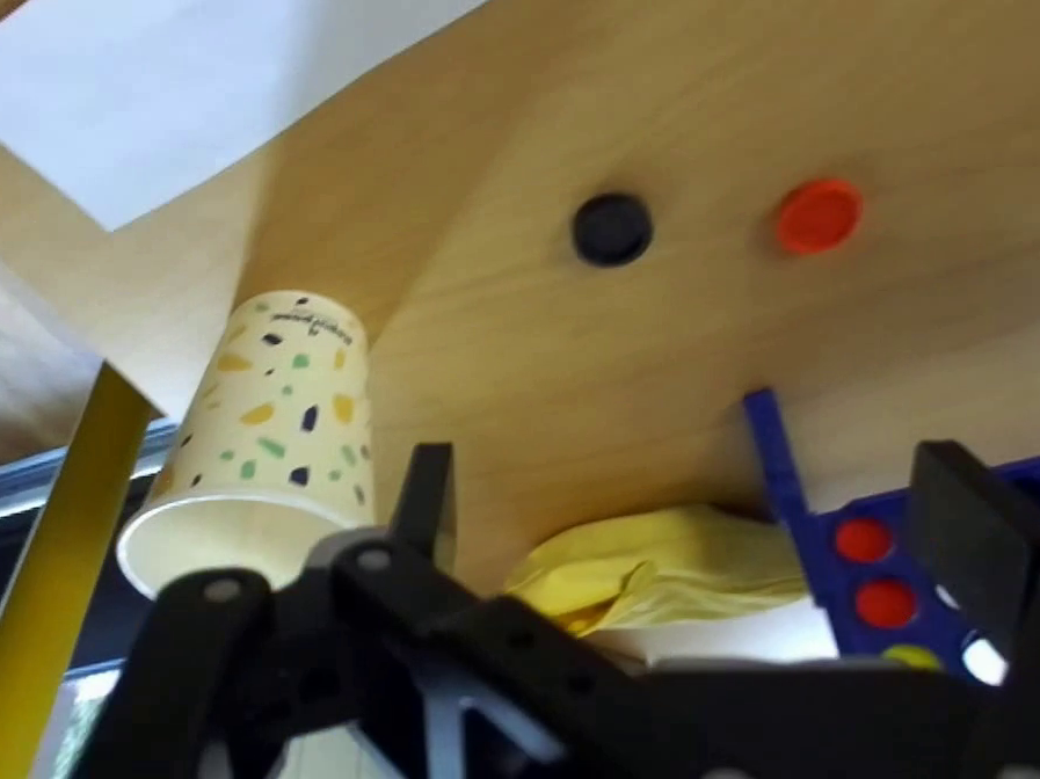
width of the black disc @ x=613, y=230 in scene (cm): 3.1
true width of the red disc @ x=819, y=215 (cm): 3.4
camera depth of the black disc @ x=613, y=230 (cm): 32.5
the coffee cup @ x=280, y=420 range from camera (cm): 29.6
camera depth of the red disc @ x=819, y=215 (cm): 32.7
